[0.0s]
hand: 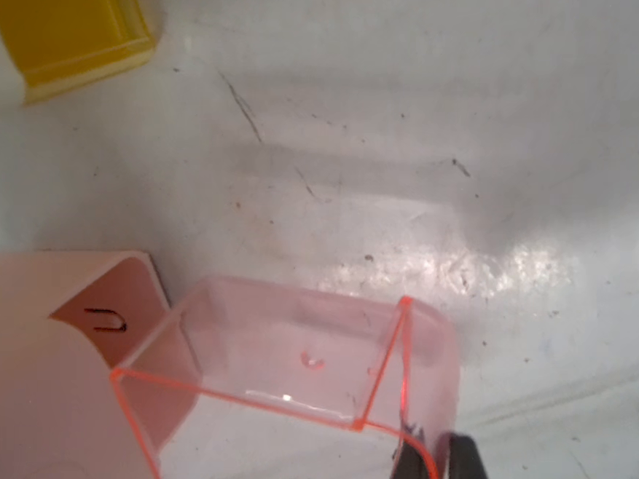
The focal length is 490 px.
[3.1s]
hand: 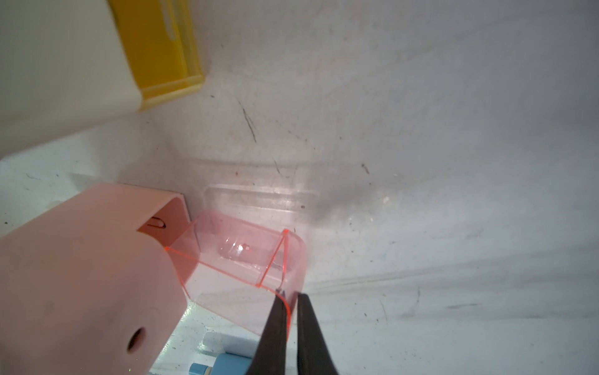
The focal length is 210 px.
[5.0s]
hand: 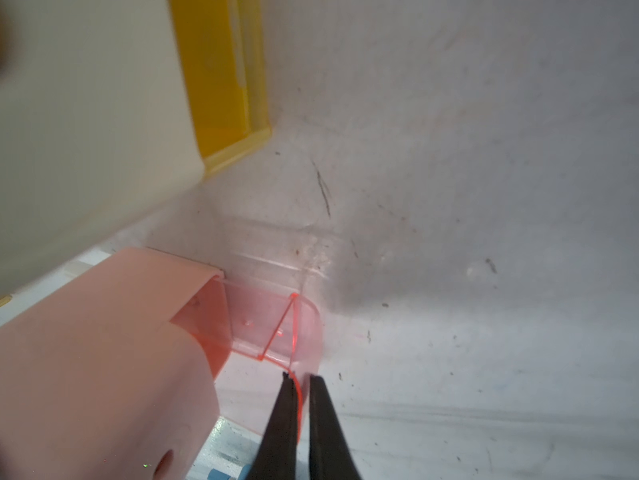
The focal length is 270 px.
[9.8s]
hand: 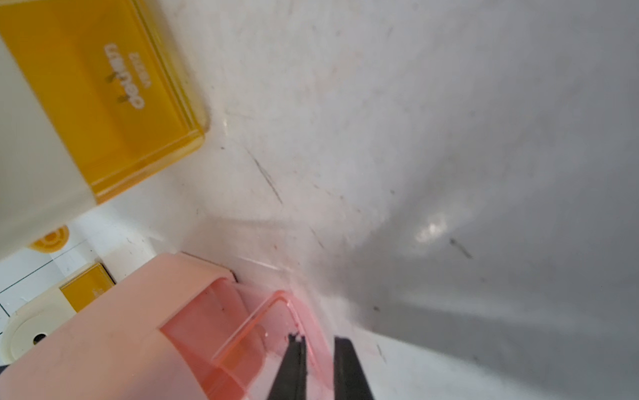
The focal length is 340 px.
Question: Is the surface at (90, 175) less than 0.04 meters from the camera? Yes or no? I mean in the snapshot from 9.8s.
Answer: no

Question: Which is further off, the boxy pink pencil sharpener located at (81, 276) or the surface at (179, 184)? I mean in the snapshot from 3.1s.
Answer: the surface at (179, 184)

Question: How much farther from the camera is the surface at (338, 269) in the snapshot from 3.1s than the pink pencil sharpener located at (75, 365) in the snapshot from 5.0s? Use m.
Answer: 0.049 meters

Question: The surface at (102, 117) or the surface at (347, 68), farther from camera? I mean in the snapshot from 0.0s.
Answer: the surface at (102, 117)

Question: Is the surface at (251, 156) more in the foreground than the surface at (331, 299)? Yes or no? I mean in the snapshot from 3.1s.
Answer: yes

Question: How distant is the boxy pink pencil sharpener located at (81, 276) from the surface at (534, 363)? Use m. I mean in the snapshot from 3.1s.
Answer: 0.241 meters

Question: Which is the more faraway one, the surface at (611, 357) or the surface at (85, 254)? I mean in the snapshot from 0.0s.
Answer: the surface at (85, 254)

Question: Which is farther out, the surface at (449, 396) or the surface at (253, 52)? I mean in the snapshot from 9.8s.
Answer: the surface at (449, 396)

